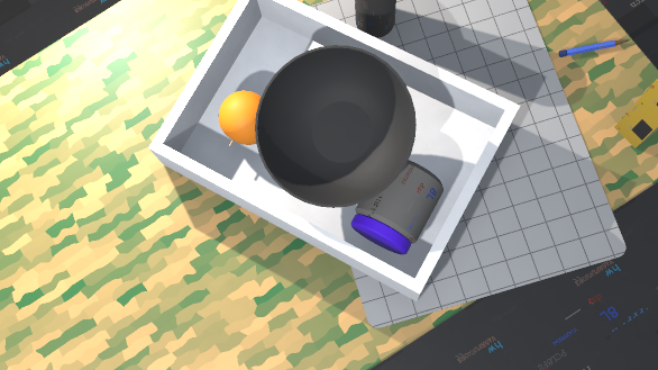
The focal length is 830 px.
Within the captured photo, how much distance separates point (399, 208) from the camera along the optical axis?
0.981 meters

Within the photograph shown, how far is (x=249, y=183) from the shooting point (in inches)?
42.73

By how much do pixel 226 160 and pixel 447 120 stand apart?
0.295 m

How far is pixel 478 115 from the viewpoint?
107.4 centimetres

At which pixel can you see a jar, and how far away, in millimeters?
(400, 209), 982 millimeters

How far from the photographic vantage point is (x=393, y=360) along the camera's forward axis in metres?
1.711

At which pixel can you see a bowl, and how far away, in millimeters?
(335,126), 1038 millimeters

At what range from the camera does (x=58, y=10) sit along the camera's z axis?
1.954 metres

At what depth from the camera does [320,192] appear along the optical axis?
3.302 ft

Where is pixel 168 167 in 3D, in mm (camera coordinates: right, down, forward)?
(-214, -24, 1095)

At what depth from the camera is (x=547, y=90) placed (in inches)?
43.24

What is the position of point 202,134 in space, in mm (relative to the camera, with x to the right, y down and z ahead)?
(-170, -68, 1106)

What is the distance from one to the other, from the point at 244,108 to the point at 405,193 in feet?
0.754

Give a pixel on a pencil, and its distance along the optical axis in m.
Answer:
(590, 47), 1.102 m

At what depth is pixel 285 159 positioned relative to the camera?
1022 mm
